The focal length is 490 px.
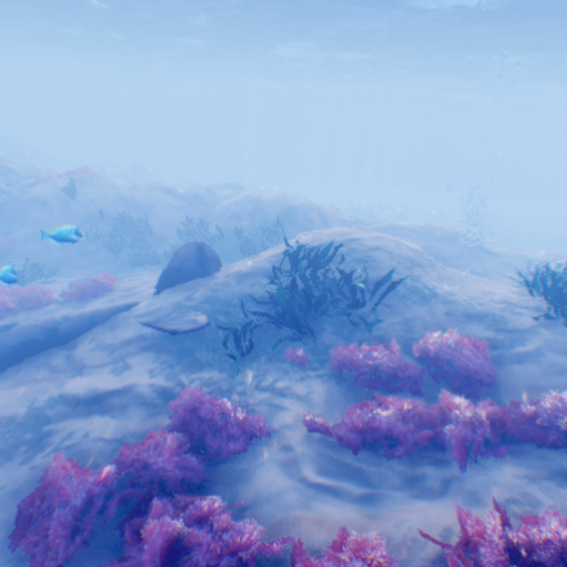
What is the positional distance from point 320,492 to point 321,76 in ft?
166

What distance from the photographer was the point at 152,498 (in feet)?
20.4

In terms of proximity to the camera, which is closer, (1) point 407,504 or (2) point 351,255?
(1) point 407,504

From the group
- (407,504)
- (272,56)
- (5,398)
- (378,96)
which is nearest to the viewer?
(407,504)

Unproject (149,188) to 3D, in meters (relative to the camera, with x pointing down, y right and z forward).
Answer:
(-4.46, -6.23, 22.34)

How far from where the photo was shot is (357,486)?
620 cm

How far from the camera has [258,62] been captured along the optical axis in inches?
1755

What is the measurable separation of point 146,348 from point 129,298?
2442mm

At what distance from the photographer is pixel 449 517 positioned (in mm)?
5676

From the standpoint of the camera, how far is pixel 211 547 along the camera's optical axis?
5201 mm

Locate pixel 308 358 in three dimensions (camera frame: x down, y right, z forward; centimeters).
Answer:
(129, 41, 871)

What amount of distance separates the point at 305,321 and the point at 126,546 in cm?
476

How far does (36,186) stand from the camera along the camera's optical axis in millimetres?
22971

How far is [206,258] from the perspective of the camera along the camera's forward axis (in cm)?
1209

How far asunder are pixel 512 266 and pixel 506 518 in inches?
607

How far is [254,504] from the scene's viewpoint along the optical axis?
6033 millimetres

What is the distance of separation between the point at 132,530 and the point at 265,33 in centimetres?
3356

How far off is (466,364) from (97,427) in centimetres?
598

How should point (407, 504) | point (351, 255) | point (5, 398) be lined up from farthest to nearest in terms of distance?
point (351, 255), point (5, 398), point (407, 504)

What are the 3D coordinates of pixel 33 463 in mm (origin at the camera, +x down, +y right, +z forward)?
(2618, -3691, 7243)

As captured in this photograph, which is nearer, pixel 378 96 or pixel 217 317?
pixel 217 317

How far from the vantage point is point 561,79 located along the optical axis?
42743 millimetres
